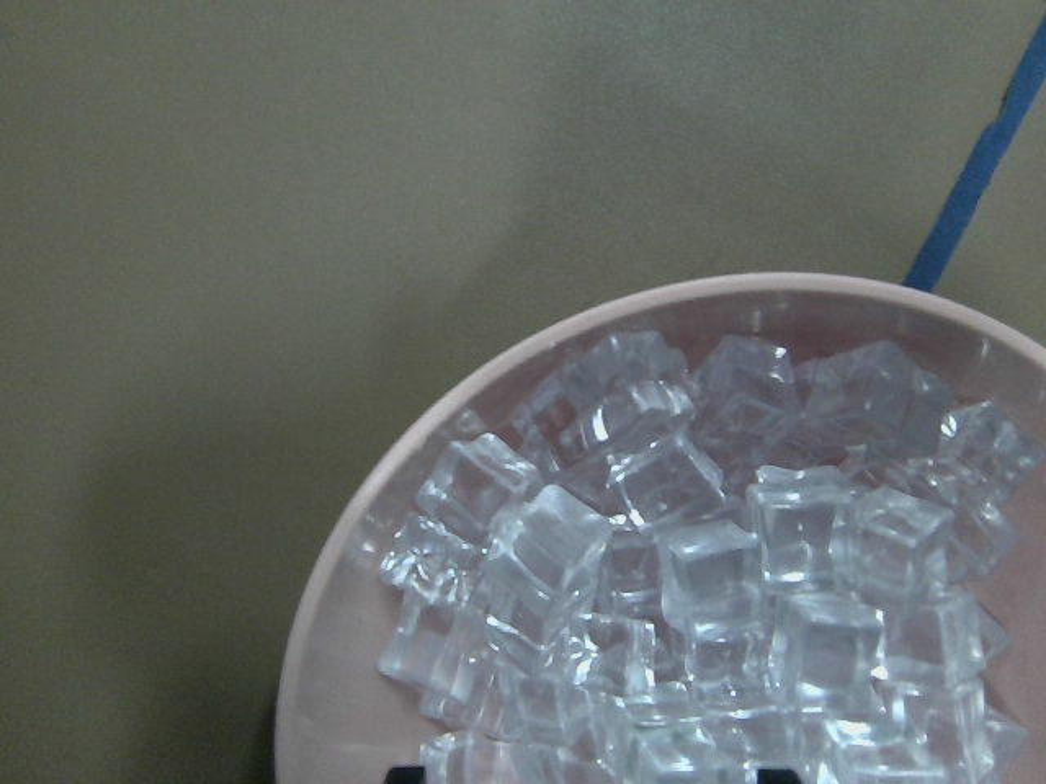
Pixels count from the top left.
Is it false that the pink bowl located at (347, 722) sits right of the photo's centre?
Answer:
Yes.
Would the NumPy slice img[:, :img.shape[1] // 2] include the part of the pink bowl located at (347, 722)?
Answer:
Yes.
